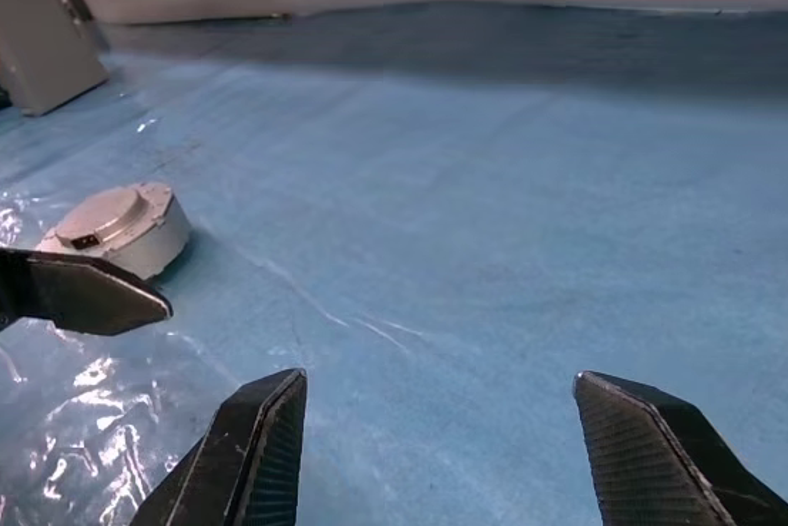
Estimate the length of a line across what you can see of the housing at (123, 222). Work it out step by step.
Actual size ≈ 7.3 cm
Edges: (73, 208), (187, 240)
Size in the image = sqrt((187 - 73)^2 + (240 - 208)^2) = 118 px
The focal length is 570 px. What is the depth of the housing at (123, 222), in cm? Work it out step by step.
Distance from the camera = focal length * actual size / size in the image = 570 * 7.3 / 118 = 35.3 cm
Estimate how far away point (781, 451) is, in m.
0.179
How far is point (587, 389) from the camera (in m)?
0.100
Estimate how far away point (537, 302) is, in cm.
25.4
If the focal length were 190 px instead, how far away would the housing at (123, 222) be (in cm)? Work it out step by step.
Distance from the camera = focal length * actual size / size in the image = 190 * 7.3 / 118 = 11.8 cm
